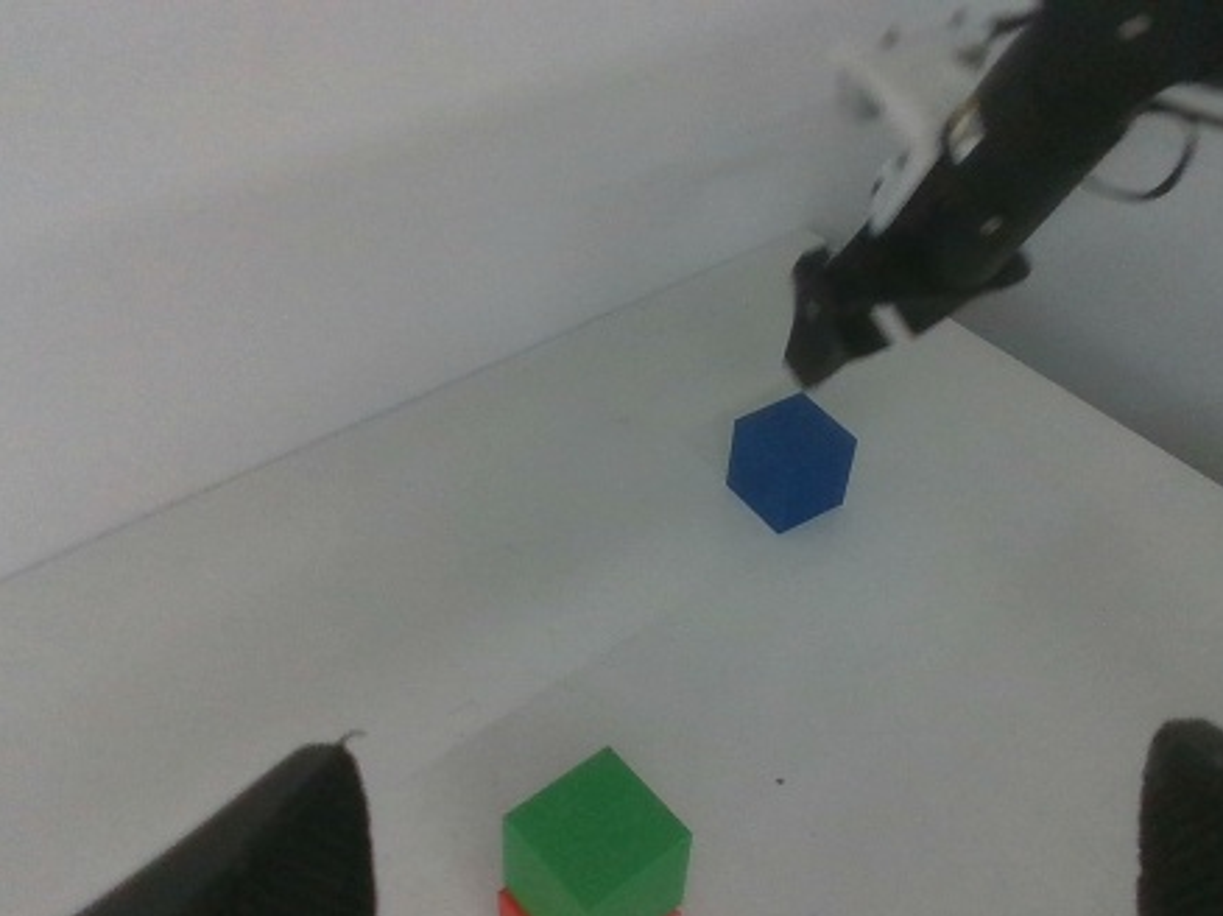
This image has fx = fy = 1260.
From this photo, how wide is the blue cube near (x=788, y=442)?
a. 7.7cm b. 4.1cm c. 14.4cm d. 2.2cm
a
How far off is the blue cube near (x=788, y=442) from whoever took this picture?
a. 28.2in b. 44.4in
a
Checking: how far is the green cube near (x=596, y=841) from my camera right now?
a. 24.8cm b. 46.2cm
b
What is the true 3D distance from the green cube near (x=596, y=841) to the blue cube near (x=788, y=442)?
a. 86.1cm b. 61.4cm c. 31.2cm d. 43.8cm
c
